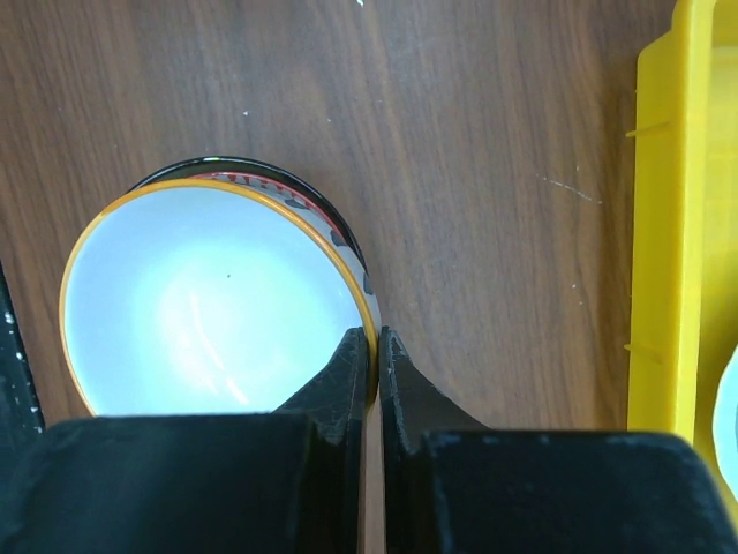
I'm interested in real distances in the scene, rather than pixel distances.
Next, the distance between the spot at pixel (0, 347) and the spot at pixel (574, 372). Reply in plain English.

roughly 35.0 centimetres

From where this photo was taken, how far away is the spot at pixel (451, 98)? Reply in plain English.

The camera is 25.8 centimetres from the spot at pixel (451, 98).

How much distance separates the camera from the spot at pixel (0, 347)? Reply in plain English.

Roughly 26.6 centimetres from the viewpoint.

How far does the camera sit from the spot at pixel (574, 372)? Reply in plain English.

Estimated at 28.6 centimetres.

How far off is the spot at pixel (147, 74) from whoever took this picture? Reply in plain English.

The depth is 24.9 centimetres.

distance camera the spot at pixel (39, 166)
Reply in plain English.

Maybe 25.4 centimetres.

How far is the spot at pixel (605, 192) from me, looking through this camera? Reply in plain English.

Its depth is about 26.9 centimetres.

